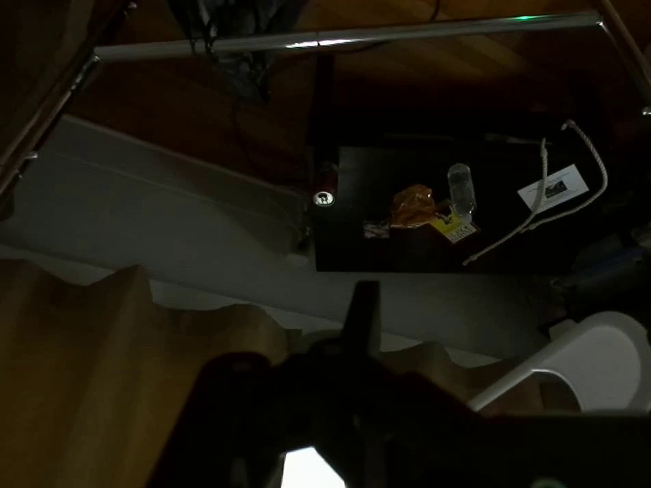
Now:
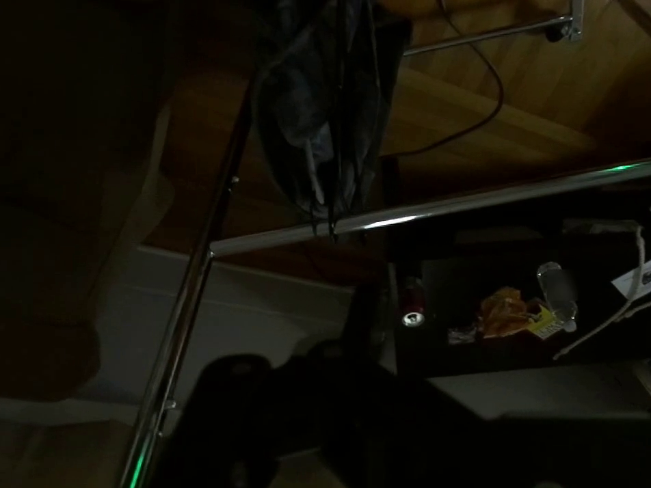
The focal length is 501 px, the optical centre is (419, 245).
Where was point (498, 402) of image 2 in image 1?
[411, 303]
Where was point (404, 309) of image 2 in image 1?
[316, 189]
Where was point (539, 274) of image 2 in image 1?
[449, 174]
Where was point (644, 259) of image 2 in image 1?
[547, 171]
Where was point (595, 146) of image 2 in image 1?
[526, 68]
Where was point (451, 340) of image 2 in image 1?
[367, 233]
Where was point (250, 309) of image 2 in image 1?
[181, 192]
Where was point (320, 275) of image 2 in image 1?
[255, 170]
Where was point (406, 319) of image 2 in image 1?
[317, 198]
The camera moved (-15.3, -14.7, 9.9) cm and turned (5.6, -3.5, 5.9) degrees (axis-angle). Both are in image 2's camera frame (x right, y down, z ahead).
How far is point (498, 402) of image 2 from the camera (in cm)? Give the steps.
In image 1: (411, 303)
Lens distortion: small
Without the rotation = (411, 303) rotated by (-5.6, 3.5, -5.9) degrees = (450, 352)
Parallax in y = 352 − 402 = -50 px
Pixels from centre = 352 − 245 = 107 px
Depth = (focal length × move down − pixels from centre × move ahead) ÷ parallax = (501 × (-14.7) − 107 × 9.9) ÷ (-50) = (-7364.7 − 1059.3) ÷ (-50) = -8424 ÷ (-50) = 168.5 cm
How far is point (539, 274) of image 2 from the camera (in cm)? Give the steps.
In image 1: (449, 174)
Lens distortion: small
Without the rotation = (449, 174) rotated by (-5.6, 3.5, -5.9) degrees = (474, 219)
Parallax in x = 474 − 539 = -65 px
Pixels from centre = 474 − 419 = 55 px
Depth = (focal length × move right − pixels from centre × move ahead) ÷ parallax = (501 × (-15.3) − 55 × 9.9) ÷ (-65) = (-7665.3 − 544.5) ÷ (-65) = -8209.8 ÷ (-65) = 126.3 cm
